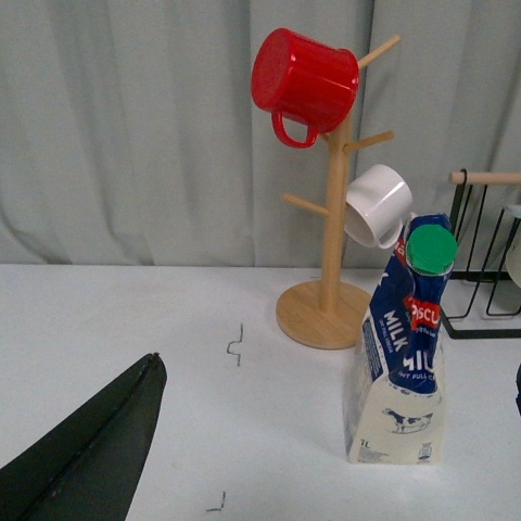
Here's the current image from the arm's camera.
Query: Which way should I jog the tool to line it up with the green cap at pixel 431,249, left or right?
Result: right
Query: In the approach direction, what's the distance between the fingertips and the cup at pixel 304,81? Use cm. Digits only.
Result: 29.8
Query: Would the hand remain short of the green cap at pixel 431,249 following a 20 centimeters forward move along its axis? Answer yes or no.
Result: no
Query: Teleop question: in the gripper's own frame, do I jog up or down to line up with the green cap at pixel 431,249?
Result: down
